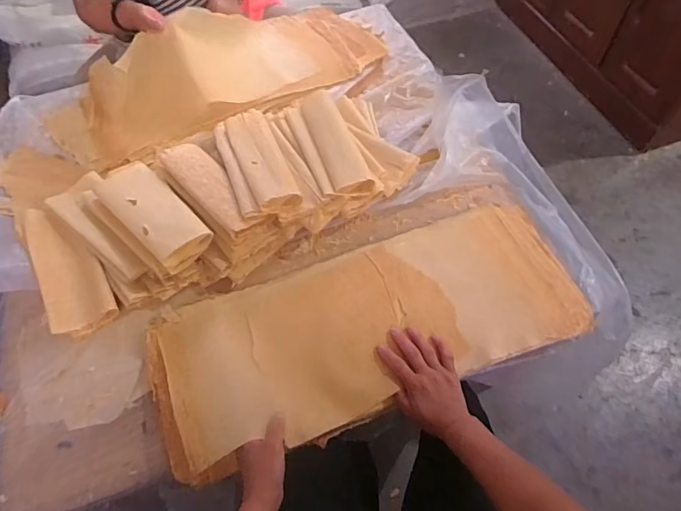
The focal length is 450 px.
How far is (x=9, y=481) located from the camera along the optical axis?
2.238ft

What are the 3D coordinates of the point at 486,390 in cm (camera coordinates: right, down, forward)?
(35.2, 32.5, 108.2)

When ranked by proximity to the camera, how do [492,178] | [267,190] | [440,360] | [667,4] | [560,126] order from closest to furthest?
1. [440,360]
2. [267,190]
3. [492,178]
4. [667,4]
5. [560,126]

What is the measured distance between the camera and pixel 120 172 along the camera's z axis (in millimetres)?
896

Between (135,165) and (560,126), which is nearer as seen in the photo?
(135,165)

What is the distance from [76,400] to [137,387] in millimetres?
101

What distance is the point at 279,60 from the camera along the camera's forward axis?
1.10 meters

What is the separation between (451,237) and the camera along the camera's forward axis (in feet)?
2.74

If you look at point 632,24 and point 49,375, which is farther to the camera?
point 632,24

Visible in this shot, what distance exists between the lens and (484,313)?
2.486ft

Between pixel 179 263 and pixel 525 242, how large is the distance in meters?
0.62

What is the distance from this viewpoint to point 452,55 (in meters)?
1.92

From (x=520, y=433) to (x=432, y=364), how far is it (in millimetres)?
543

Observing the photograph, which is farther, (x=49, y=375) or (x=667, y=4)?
(x=667, y=4)

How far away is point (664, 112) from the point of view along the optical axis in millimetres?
1454

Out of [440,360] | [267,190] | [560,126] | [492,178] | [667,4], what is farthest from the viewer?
[560,126]

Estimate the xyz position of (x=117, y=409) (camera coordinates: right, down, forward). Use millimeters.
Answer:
(-360, 249, 727)

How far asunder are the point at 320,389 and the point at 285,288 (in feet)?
0.66

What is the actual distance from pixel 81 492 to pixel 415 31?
1959mm

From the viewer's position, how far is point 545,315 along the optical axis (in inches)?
29.40

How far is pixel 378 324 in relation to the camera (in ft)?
2.48

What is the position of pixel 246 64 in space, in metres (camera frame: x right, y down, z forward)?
(-0.228, -0.463, 1.089)

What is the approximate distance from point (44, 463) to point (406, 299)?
62.2cm
